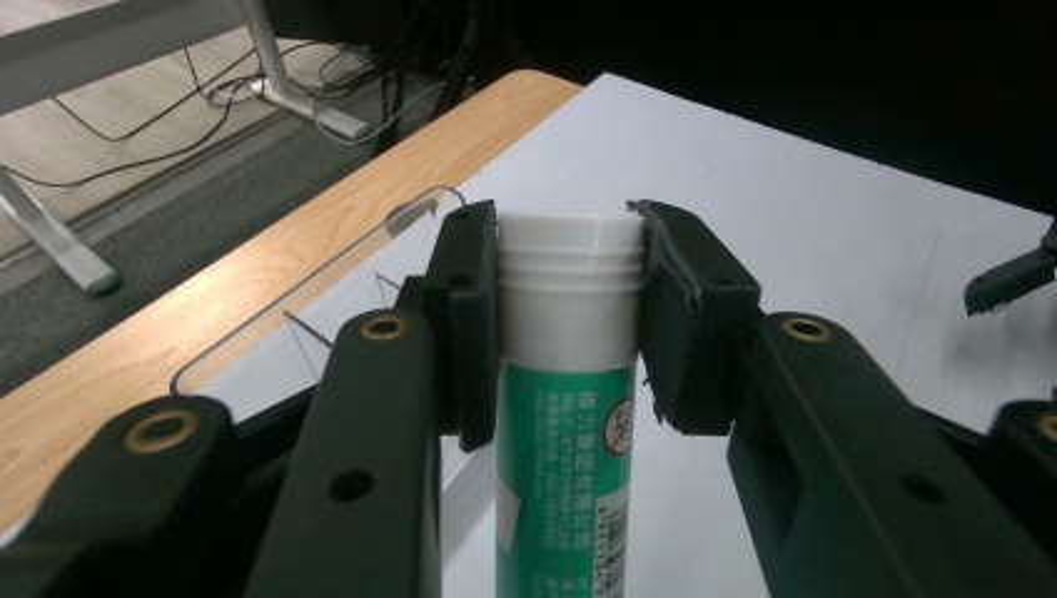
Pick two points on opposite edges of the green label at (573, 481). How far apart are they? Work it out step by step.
True size ≈ 2.4 cm
Opposite edges: (498, 480), (626, 483)
Size in the image = √((626 - 498)² + (483 - 480)²) = 128 px
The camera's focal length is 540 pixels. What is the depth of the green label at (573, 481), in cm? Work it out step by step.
Distance = focal length × true size / size in the image = 540 × 2.4 / 128 = 10.1 cm
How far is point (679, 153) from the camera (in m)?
0.429
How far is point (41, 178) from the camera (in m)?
1.395
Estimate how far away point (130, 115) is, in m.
1.608
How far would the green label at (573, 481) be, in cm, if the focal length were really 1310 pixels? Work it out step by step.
Distance = focal length × true size / size in the image = 1310 × 2.4 / 128 = 24.6 cm
